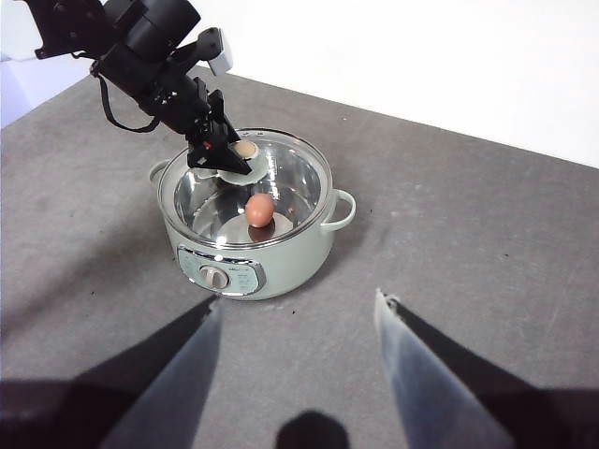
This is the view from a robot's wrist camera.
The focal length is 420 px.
Q1. I'm wondering how far the egg near (x=259, y=208) is from the surface at (x=249, y=67).
A1. ~51.9 centimetres

Q2. I'm wondering how far the surface at (x=340, y=86) is from the surface at (x=293, y=380).
A2. ~63.8 centimetres

Q3. I'm wondering how far the surface at (x=123, y=78) is from the surface at (x=64, y=89).
A3. ~72.1 centimetres

Q4. I'm wondering how far the surface at (x=552, y=202) is from the surface at (x=295, y=40).
A4. ~59.4 centimetres

